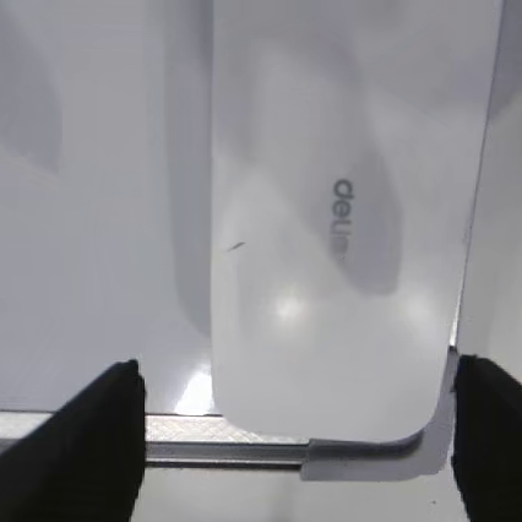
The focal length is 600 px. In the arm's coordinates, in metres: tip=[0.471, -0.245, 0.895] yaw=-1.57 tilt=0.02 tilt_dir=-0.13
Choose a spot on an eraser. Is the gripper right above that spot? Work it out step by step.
Eraser: at (343, 221)
Going straight down, the gripper lands at: (295, 308)
Offset right in the picture ~ 0.012 m
Offset up in the picture ~ 0.024 m
Picture right, in the arm's axes = (cos(yaw), sin(yaw)) = (cos(-1.57), sin(-1.57)) = (0.001, -1.000)
Picture up, in the arm's axes = (-sin(yaw), cos(yaw)) = (1.000, 0.001)
Move = offset right * picture right + offset up * picture up = 0.012 * (0.001, -1.000) + 0.024 * (1.000, 0.001) = (0.024, -0.012) m
New position = tip + move = (0.471, -0.245) + (0.024, -0.012) = (0.495, -0.257) m
Length of the move = sqrt(0.024**2 + (-0.012)**2) = 0.027 m
Lined up (within 0.02 m)? 0.027 >= 0.02, so no
